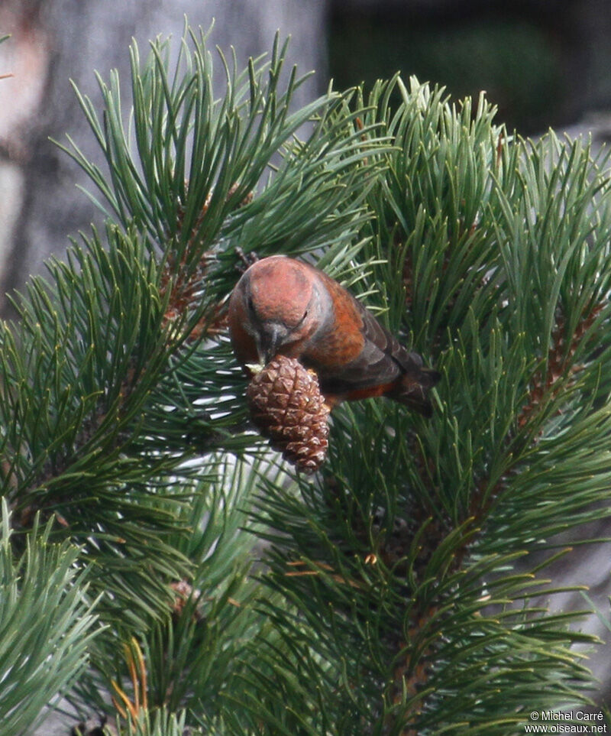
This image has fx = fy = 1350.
In this photo, does the small pine cone at (x=290, y=412) lie less than 91 cm from the point the shot was taken from? Reply YES or NO. YES.
Range to the surface at (x=269, y=239) (centimeters)? Estimated at 58.2 cm.
Report the depth value at the surface at (x=383, y=431). Answer in centimeters. 61.2 cm, roughly.
Depth of the surface at (x=117, y=418) from the viewer (centimeters)? I'd estimate 55.2 cm.
Range to the surface at (x=458, y=386) (centimeters)? 59.9 cm, roughly.
Can you estimate how far the small pine cone at (x=290, y=412) is from the surface at (x=383, y=431) (centimeters)? Just about 6.9 cm.
